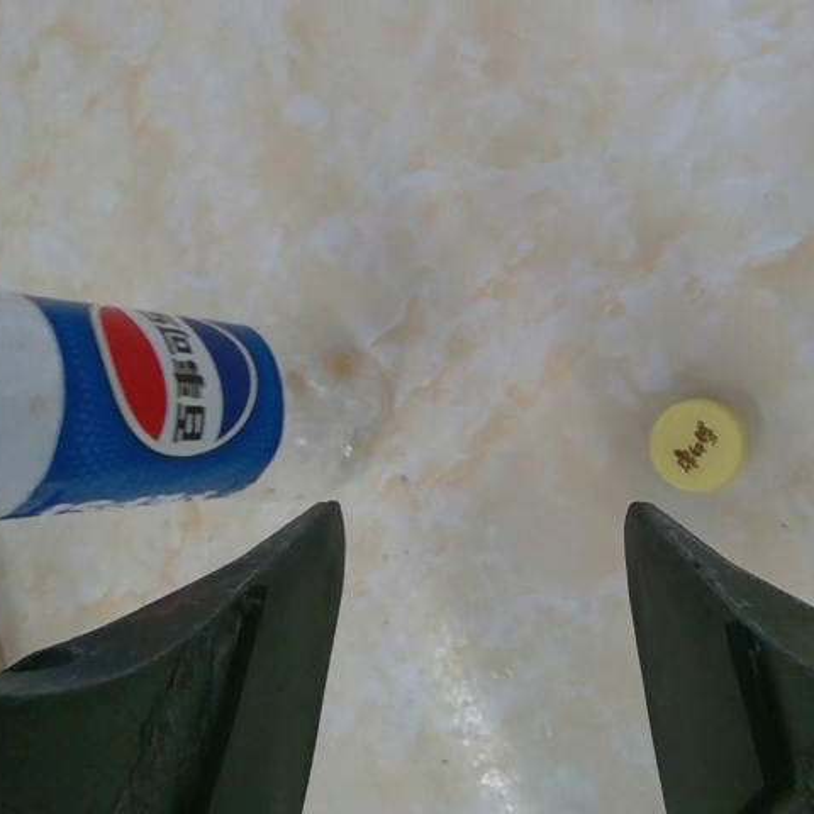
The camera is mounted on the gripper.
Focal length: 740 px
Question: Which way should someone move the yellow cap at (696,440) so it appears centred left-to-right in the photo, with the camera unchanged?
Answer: left

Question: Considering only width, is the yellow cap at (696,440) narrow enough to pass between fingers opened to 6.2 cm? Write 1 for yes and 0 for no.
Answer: 1

